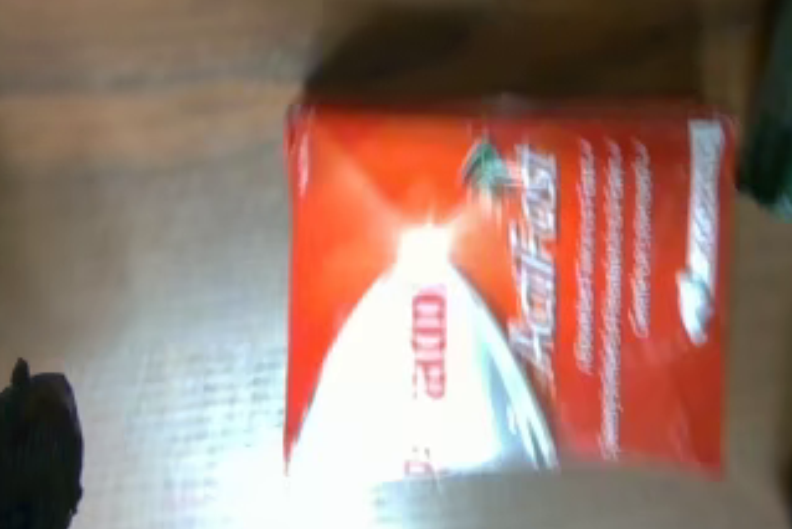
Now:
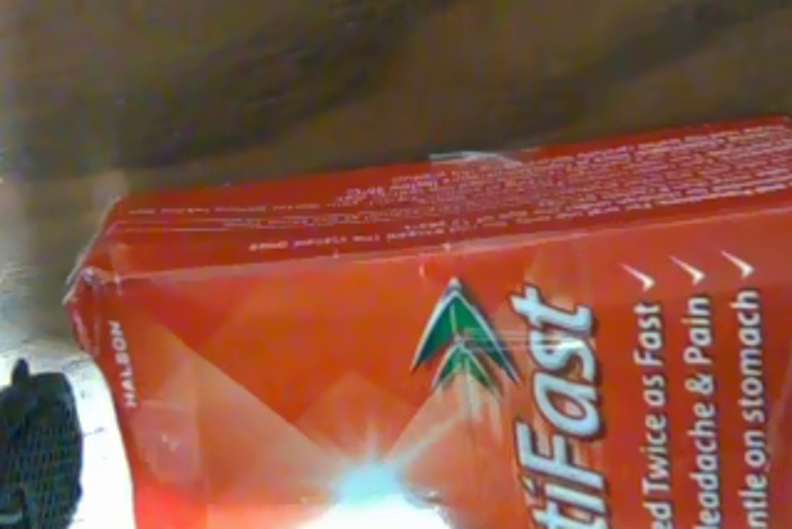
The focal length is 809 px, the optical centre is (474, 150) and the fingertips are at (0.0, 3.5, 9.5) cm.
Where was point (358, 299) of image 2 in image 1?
[433, 137]
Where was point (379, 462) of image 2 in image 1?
[433, 231]
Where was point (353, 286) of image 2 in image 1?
[431, 130]
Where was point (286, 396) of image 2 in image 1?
[388, 187]
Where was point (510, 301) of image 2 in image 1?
[513, 147]
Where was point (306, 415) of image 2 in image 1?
[397, 200]
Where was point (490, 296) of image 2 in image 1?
[503, 143]
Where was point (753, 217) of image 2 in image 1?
[650, 122]
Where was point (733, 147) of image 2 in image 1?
[659, 109]
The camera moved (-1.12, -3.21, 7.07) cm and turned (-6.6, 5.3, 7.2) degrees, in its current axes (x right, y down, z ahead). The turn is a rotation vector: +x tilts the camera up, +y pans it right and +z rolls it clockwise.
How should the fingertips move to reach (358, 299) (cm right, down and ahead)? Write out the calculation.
Same point in image 1: (433, 137)
Lens distortion: small
Without the rotation = (433, 137) rotated by (6.6, -5.3, -7.2) degrees = (350, 53)
Parallax in y = 53 - 299 = -246 px
Pixels from centre = 53 - 150 = -97 px
Depth = (focal length · move down - pixels from centre · move ahead) / parallax = (809 · (-3.21) - (-97) · 7.07) / (-246) = (-2596.89 - (-685.79)) / (-246) = -1911.1 / (-246) = 7.8 cm
Right of the camera = (x - centre x) · depth / focal length = (358 - 474) · 7.8 / 809 = -1.1 cm
Down from the camera = (y - centre y) · depth / focal length = (299 - 150) · 7.8 / 809 = 1.4 cm
From the fingertips = (right, down, depth) - fingertips = (-1.1, 1.4, 7.8) - (0.0, 3.5, 9.5) = (-1.1, -2.1, -1.7) cm
Would closing now pinch that exact spot? no
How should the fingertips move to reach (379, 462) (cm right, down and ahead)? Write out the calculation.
Same point in image 1: (433, 231)
Lens distortion: small
Without the rotation = (433, 231) rotated by (6.6, -5.3, -7.2) degrees = (363, 147)
Parallax in y = 147 - 462 = -315 px
Pixels from centre = 147 - 150 = -3 px
Depth = (focal length · move down - pixels from centre · move ahead) / parallax = (809 · (-3.21) - (-3) · 7.07) / (-315) = (-2596.89 - (-21.21)) / (-315) = -2575.68 / (-315) = 8.2 cm
Right of the camera = (x - centre x) · depth / focal length = (379 - 474) · 8.2 / 809 = -1.0 cm
Down from the camera = (y - centre y) · depth / focal length = (462 - 150) · 8.2 / 809 = 3.2 cm
From the fingertips = (right, down, depth) - fingertips = (-1.0, 3.2, 8.2) - (0.0, 3.5, 9.5) = (-1.0, -0.3, -1.3) cm
Would closing now pinch that exact spot? yes
